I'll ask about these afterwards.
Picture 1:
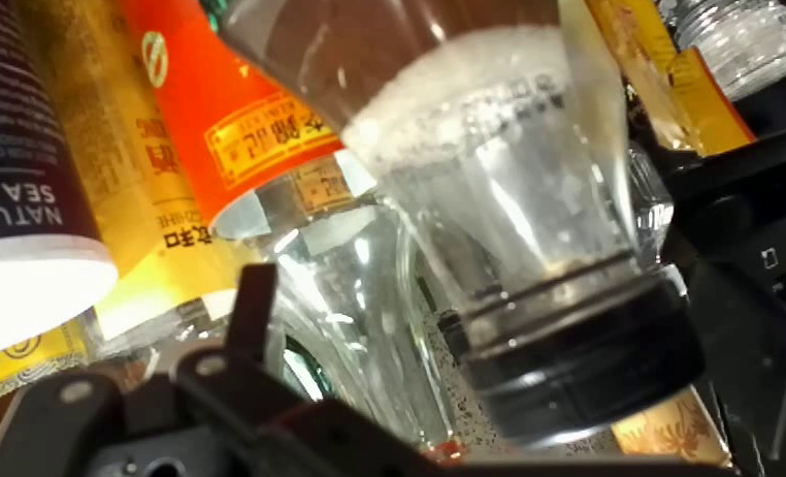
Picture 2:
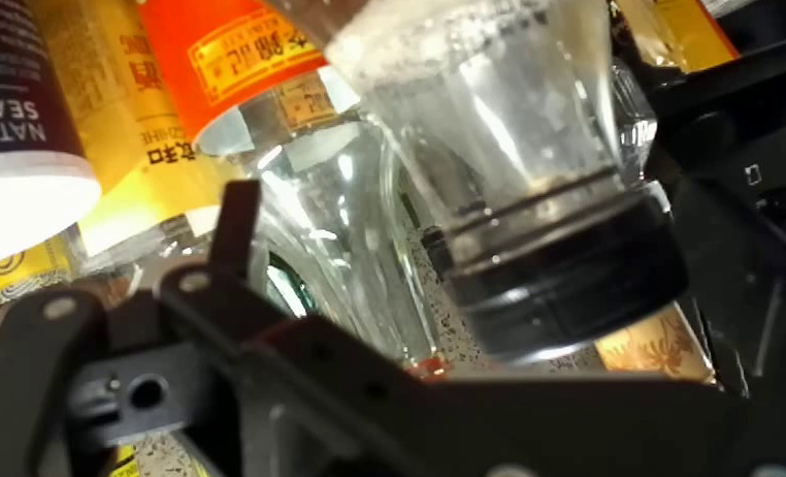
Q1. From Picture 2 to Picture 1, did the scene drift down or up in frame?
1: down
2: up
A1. 1

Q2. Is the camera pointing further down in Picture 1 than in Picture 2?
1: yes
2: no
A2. 2

